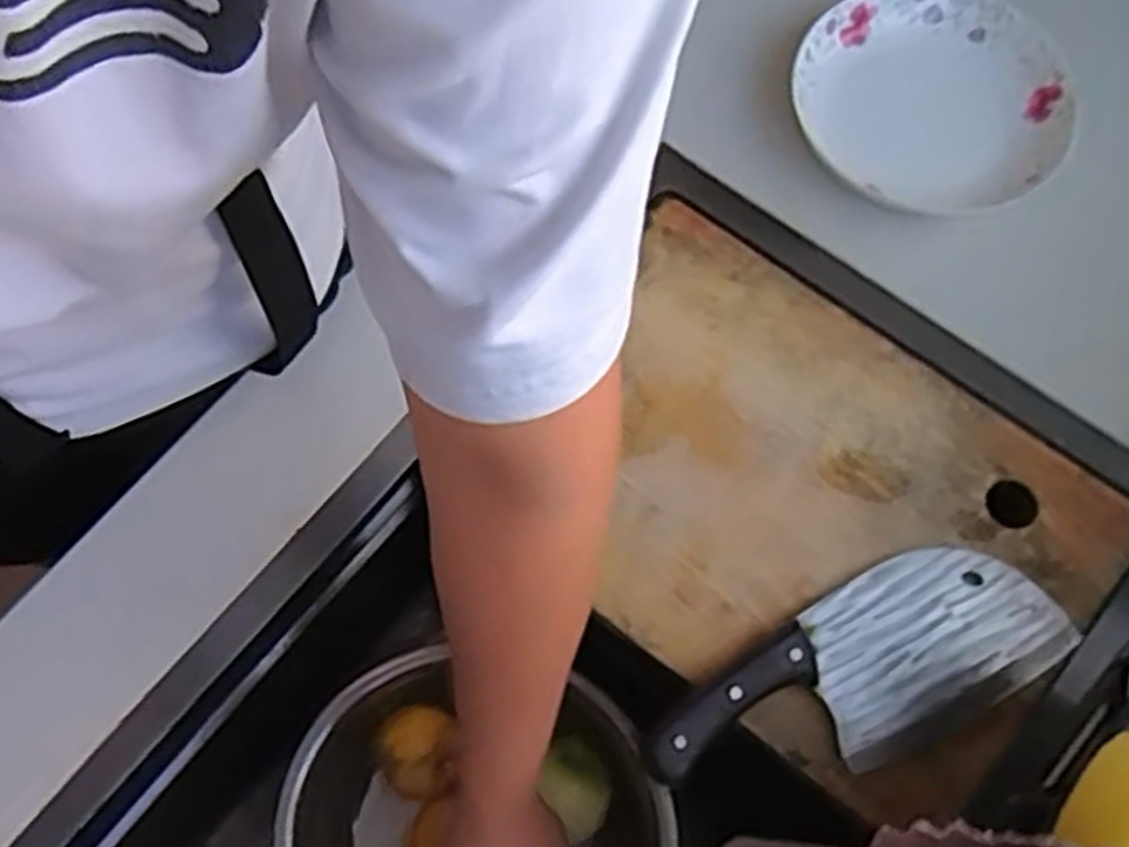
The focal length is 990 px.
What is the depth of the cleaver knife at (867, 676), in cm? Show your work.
Opposite edges: (667, 785), (1024, 576)
Actual span parallel to the image plane ≈ 22.4 cm
Apparent span = √((1024 - 667)² + (785 - 576)²) = 414 px
Distance = focal length × actual span / apparent span = 990 × 22.4 / 414 = 53.6 cm
